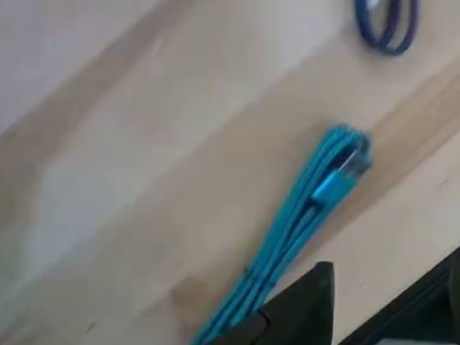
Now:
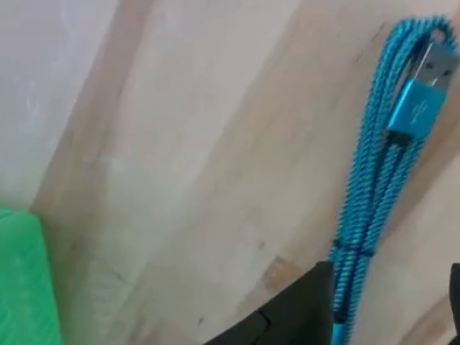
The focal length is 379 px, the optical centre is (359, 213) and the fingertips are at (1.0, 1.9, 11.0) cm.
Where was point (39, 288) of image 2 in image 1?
out of view
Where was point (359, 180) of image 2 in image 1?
[277, 230]
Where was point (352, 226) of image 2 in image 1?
[265, 261]
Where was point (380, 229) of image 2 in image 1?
[285, 266]
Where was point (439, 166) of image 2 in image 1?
[332, 230]
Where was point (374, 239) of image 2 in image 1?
[279, 274]
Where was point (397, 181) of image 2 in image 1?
[305, 236]
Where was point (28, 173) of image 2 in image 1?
out of view
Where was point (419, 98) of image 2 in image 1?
[336, 183]
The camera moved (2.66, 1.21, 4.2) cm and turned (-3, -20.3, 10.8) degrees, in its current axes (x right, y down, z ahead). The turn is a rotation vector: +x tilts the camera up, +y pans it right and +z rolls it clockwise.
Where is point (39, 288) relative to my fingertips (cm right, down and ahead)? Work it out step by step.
In image 1: out of view, so can't triangulate
Depth by eye: about 15.0 cm
Right of the camera: about -12.9 cm
Down from the camera: about 3.0 cm
From the fingertips = (right, down, depth) - fingertips = (-12.9, 3.0, 15.0) - (1.0, 1.9, 11.0) = (-13.9, 1.1, 4.0) cm
Is that point where the fingertips would close? no
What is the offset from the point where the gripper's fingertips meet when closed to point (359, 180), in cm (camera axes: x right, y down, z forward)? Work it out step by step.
In image 1: (277, 230)
Lens distortion: small
Corrected for the turn = (277, 230) rotated by (3, 20.3, -10.8) degrees = (415, 212)
Parallax in x = 415 - 359 = 56 px
Pixels from centre = 415 - 359 = 56 px
Depth = (focal length * move right - pixels from centre * move ahead) / parallax = (379 * 2.66 - 56 * 4.2) / 56 = (1008.14 - 235.2) / 56 = 772.94 / 56 = 13.8 cm
Right of the camera = (x - centre x) * depth / focal length = (359 - 359) * 13.8 / 379 = 0.0 cm
Down from the camera = (y - centre y) * depth / focal length = (180 - 213) * 13.8 / 379 = -1.2 cm
From the fingertips = (right, down, depth) - fingertips = (0.0, -1.2, 13.8) - (1.0, 1.9, 11.0) = (-1.0, -3.1, 2.8) cm
Is that point where the fingertips would close? no
